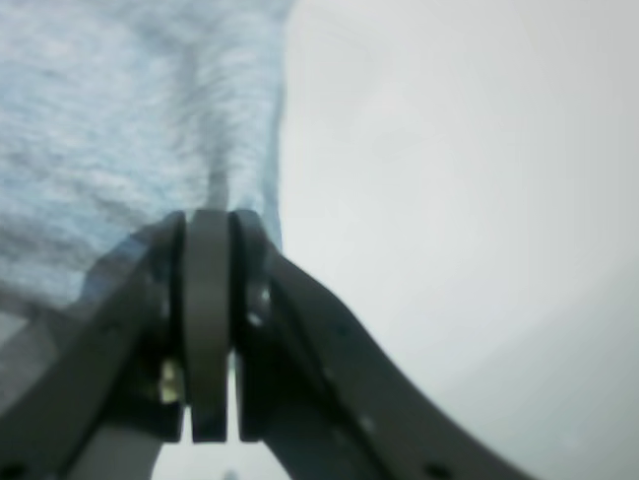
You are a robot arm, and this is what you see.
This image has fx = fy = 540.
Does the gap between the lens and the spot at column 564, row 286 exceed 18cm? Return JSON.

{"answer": true}

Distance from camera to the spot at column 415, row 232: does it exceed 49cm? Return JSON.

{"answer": false}

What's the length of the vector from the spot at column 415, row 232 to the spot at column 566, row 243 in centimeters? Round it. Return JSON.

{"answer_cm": 10}

